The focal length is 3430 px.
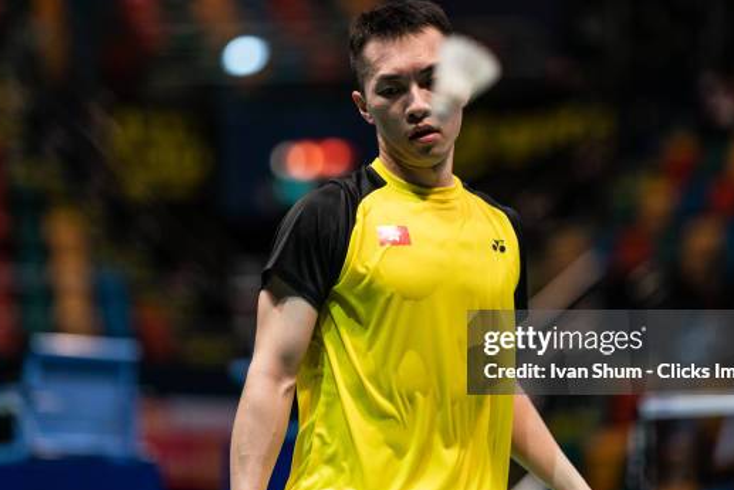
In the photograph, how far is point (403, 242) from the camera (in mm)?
7211

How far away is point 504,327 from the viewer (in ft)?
24.5

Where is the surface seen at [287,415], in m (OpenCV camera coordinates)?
(-0.17, 0.36, 7.21)

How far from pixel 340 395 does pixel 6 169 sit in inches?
869

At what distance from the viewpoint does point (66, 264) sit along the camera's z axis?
28485 millimetres

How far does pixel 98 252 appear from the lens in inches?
1156

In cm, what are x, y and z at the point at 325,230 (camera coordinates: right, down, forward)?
(-9, -3, 713)

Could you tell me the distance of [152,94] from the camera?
40742 millimetres

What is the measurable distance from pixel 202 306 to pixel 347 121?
12220 millimetres

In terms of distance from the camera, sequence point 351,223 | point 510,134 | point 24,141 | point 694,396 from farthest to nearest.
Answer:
point 510,134 > point 24,141 > point 694,396 > point 351,223

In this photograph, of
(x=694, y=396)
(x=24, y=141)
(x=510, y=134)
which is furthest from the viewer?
(x=510, y=134)

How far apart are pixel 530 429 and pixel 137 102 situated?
1279 inches

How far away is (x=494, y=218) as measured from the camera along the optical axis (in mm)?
7682

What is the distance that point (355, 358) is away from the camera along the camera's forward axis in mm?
7222

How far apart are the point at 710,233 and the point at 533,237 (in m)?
4.58

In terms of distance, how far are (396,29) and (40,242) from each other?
71.0ft

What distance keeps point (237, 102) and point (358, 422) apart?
3575 cm

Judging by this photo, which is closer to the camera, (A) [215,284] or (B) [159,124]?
(A) [215,284]

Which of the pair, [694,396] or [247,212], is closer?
[694,396]

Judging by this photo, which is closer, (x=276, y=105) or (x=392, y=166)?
(x=392, y=166)

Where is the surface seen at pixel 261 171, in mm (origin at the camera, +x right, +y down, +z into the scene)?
(-1335, -938, 43575)

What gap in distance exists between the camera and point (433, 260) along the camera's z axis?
23.7 feet

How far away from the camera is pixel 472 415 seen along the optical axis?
7314 mm
